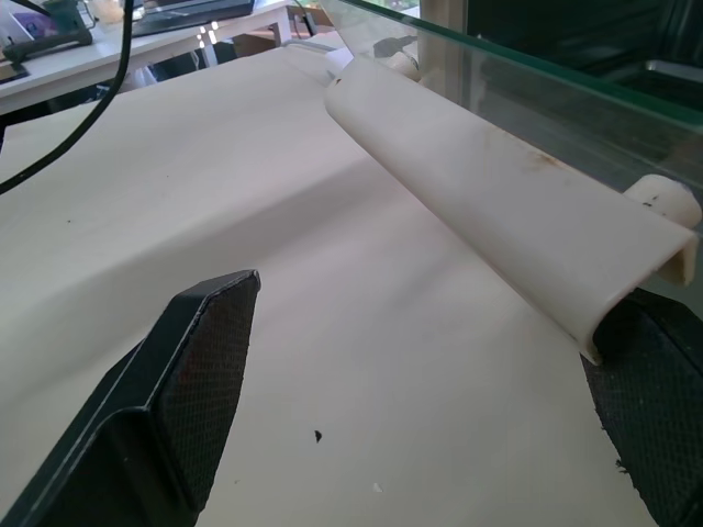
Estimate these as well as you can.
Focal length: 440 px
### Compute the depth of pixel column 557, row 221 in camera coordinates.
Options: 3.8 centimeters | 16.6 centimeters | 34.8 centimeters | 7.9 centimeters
7.9 centimeters

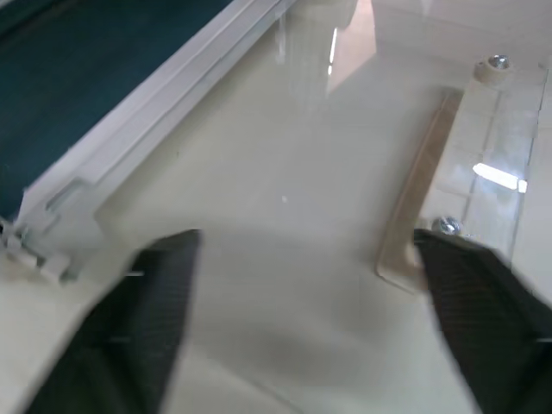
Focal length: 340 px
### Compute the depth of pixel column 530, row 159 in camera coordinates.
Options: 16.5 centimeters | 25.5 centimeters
16.5 centimeters

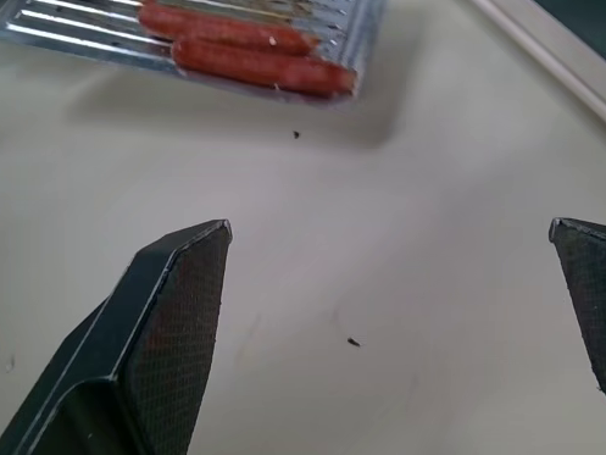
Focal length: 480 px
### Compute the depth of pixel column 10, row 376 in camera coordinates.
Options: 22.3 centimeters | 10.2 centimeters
22.3 centimeters

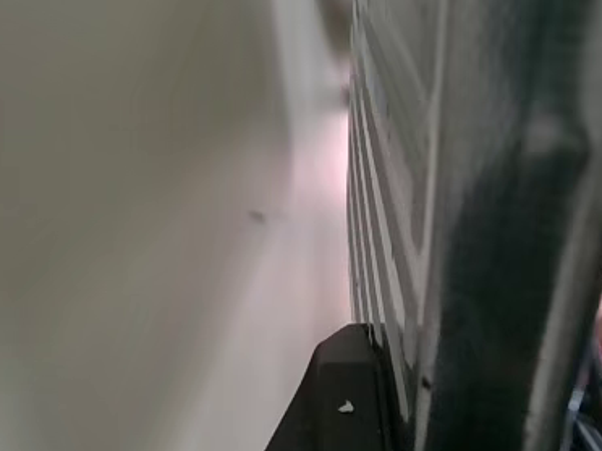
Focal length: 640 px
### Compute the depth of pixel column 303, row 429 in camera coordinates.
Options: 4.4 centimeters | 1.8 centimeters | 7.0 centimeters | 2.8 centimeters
7.0 centimeters

